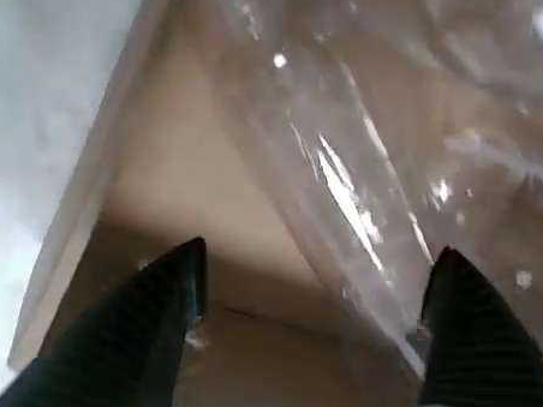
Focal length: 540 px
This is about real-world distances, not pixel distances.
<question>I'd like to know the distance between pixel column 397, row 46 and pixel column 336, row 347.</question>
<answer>roughly 0.113 m</answer>
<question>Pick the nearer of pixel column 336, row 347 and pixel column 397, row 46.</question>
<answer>pixel column 397, row 46</answer>
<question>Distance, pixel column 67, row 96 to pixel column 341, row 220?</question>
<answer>roughly 0.097 m</answer>
